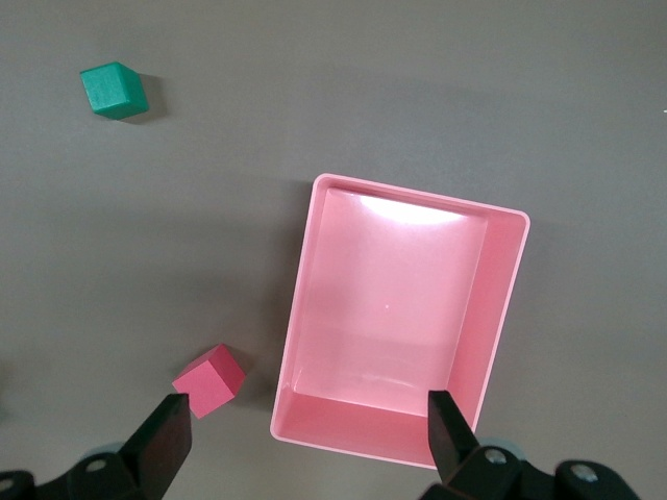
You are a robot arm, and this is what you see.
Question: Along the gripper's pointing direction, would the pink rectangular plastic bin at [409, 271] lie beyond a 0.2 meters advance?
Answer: yep

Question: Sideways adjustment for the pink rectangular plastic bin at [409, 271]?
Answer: right 11.3 centimeters

